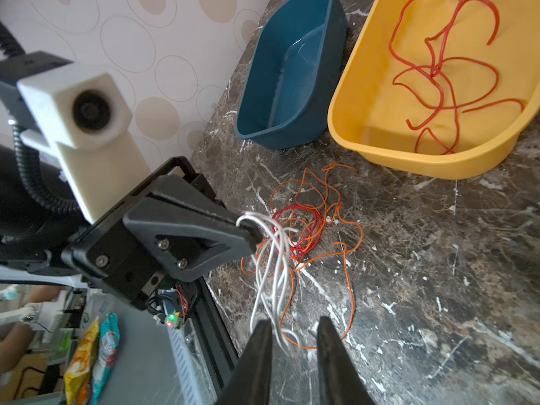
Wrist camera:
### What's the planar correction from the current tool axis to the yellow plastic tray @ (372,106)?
Right: 9.9 centimetres and up: 6.0 centimetres.

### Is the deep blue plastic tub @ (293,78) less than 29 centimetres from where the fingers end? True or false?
False.

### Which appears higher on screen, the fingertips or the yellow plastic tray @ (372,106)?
The yellow plastic tray @ (372,106).

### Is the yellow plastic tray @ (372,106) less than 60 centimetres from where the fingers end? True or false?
True.

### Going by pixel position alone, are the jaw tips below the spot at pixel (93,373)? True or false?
False.

